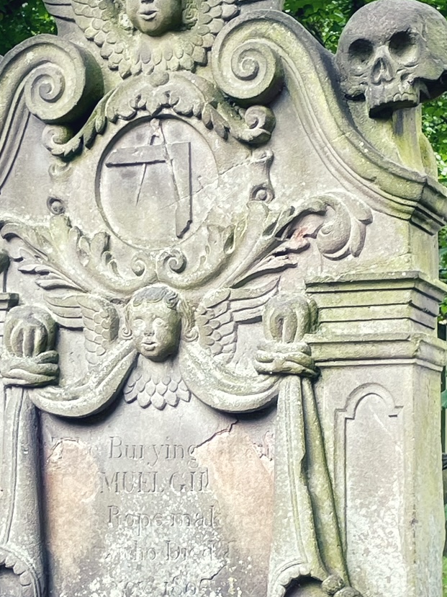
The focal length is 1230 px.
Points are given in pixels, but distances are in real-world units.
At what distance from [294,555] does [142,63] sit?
1.81m

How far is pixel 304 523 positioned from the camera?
3.85 m

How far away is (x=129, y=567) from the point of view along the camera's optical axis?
4.17 meters

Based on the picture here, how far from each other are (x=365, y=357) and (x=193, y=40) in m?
1.29

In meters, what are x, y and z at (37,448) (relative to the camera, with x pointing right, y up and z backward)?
(-0.66, -0.54, -4.36)

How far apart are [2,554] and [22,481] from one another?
27cm

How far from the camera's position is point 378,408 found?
389 cm

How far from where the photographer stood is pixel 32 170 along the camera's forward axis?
15.0 feet

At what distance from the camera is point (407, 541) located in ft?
12.4

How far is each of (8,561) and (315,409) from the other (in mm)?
1229

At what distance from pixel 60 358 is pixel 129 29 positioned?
3.93 ft

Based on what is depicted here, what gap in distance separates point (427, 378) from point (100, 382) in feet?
3.69

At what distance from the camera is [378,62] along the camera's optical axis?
13.2ft

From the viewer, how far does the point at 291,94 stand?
417 cm

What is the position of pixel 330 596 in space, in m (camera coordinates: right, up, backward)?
(0.34, -0.93, -3.81)

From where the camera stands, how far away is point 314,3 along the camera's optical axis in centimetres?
1001

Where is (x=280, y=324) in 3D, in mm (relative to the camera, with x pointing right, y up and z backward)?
(186, -84, -4029)

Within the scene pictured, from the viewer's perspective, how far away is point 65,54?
4490 millimetres
